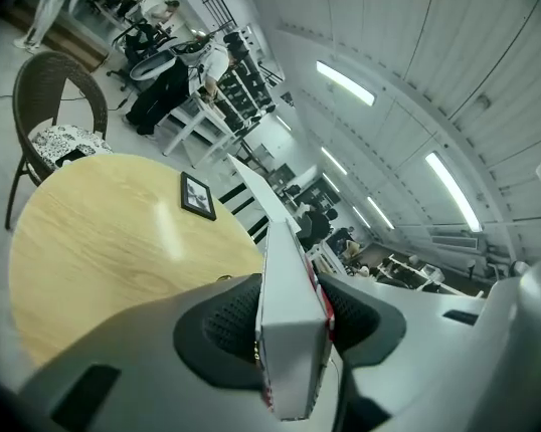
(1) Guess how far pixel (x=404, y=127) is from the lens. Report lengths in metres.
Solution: 1.59 m
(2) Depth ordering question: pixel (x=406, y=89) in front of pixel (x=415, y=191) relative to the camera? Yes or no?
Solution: yes
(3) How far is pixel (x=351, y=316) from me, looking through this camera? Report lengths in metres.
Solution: 0.07 m
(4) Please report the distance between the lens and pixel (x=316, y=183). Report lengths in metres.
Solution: 4.88 m
